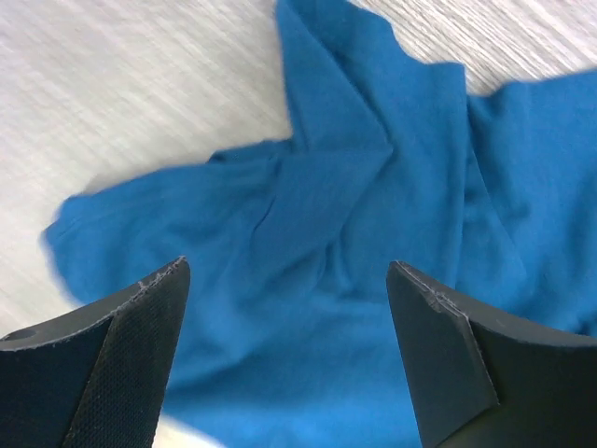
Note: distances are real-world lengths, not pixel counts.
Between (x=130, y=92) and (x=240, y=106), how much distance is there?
63 mm

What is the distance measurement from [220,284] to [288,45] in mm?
129

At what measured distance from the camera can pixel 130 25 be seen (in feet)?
0.660

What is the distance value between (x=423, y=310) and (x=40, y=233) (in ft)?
0.726

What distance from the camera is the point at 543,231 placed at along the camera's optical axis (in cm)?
19.5

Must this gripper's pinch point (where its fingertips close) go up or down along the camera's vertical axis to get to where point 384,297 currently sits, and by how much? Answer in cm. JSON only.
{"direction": "down", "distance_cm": 2.2}

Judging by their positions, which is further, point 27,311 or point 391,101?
point 27,311

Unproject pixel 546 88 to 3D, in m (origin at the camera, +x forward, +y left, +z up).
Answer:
(0.202, -0.138, 0.077)

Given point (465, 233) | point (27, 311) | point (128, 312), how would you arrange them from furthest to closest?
point (27, 311), point (465, 233), point (128, 312)

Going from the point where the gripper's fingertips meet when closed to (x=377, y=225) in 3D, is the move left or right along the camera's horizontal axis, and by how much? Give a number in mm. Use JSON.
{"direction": "right", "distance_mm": 47}

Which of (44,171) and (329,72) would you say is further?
(44,171)

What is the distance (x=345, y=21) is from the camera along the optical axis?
0.189 metres

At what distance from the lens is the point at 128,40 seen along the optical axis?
20.2 centimetres

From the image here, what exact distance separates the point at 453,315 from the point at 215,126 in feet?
0.545

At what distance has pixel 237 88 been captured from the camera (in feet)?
0.676

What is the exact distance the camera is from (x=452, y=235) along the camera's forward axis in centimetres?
19.7

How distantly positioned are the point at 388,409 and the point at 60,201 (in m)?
0.223

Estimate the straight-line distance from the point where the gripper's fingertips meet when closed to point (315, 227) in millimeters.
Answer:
47

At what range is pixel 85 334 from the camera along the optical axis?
77 mm

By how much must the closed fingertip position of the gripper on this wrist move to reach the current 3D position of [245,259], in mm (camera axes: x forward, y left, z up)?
(47, 25, 0)

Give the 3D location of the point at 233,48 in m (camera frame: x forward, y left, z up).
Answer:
(0.203, 0.037, 0.099)

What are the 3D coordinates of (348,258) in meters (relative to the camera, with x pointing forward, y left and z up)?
(0.210, -0.028, -0.018)

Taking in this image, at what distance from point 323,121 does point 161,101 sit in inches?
3.76

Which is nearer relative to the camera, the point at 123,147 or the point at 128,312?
the point at 128,312

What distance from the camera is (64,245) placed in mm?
192

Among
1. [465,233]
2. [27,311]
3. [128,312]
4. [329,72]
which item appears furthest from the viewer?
[27,311]

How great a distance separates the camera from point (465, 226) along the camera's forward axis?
20.0 centimetres
